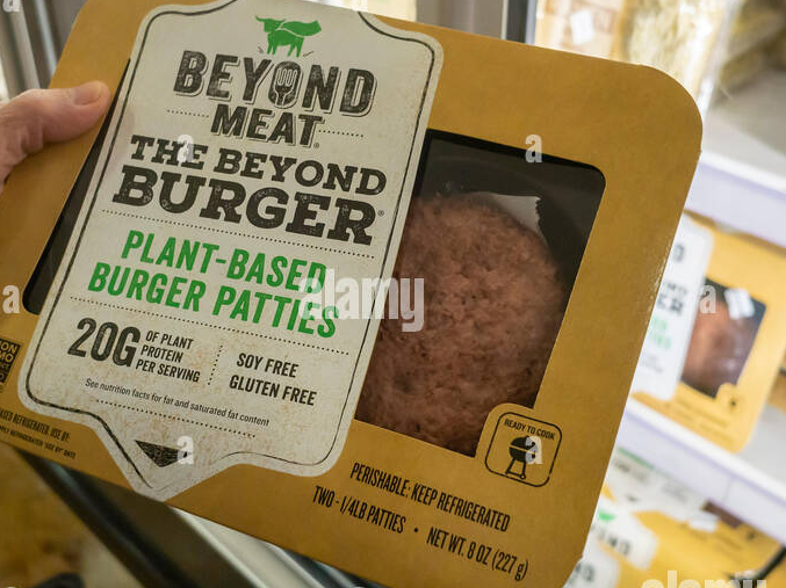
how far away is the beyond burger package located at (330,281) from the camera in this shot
around 370 mm
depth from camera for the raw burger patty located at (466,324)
around 368 mm
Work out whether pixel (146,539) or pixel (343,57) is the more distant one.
pixel (146,539)
